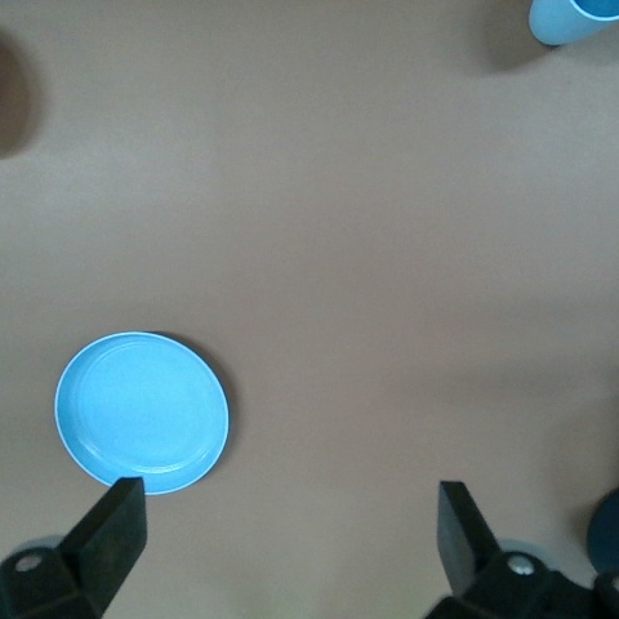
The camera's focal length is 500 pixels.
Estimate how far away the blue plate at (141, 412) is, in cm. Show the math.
True size ≈ 19.7 cm
Edges: (56, 412), (227, 412)
Size in the image = 227 − 56 = 171 px
Depth = focal length × true size ÷ size in the image = 500 × 19.7 ÷ 171 = 57.6 cm
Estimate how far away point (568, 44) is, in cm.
50.7
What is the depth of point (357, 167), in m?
0.532
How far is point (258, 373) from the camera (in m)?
0.580
